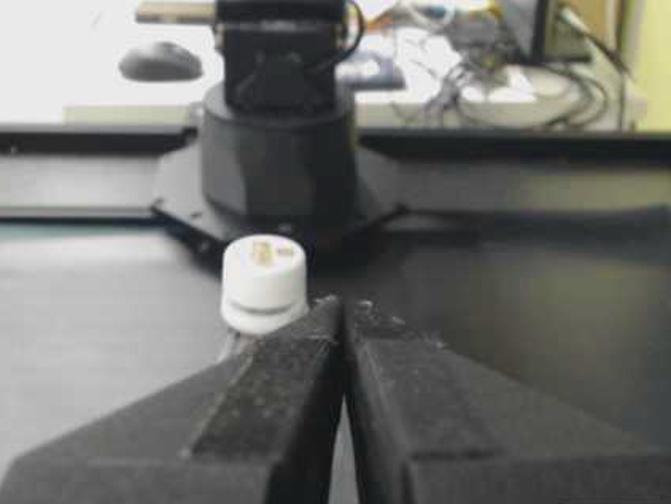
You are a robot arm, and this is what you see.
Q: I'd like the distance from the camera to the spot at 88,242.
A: It's about 830 mm away.
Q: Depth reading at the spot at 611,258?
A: It's roughly 814 mm from the lens.
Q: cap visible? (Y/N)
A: Y
